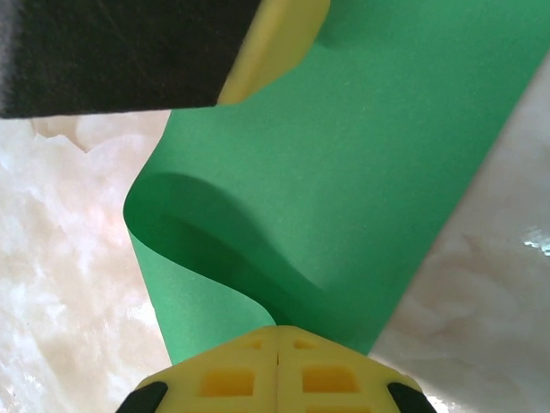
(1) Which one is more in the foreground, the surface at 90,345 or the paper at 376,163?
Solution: the paper at 376,163
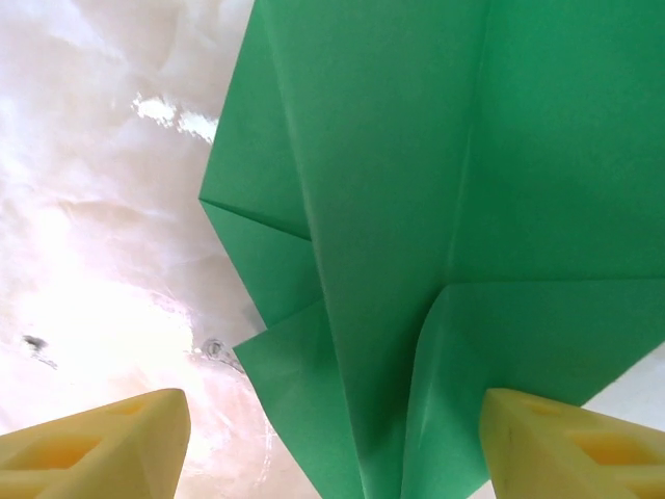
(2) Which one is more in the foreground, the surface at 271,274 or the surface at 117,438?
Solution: the surface at 117,438
